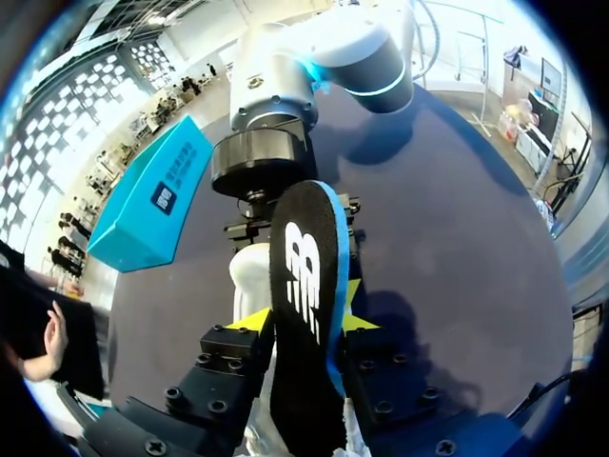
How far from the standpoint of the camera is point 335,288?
0.228 feet

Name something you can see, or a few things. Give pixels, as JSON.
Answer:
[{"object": "black insole", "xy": [304, 286]}]

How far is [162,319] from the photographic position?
26.8cm

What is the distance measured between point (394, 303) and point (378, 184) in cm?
16.2

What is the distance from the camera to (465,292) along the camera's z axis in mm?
155

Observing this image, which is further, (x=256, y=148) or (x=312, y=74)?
(x=312, y=74)

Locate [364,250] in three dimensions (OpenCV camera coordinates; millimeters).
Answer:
(70, 20, 222)

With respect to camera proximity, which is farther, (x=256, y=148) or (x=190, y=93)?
(x=190, y=93)

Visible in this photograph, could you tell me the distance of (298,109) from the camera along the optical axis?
0.170 m

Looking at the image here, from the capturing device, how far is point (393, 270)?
199mm

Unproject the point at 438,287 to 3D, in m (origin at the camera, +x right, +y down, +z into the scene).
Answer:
(0.142, 0.056, 0.171)

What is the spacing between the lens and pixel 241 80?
0.520 ft

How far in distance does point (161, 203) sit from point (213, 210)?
0.114 metres

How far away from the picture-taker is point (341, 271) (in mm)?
69

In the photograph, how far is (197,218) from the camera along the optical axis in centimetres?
36.5

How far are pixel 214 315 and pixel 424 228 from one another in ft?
0.964

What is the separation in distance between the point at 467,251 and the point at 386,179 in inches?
5.88

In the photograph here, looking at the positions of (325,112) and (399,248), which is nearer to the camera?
(399,248)
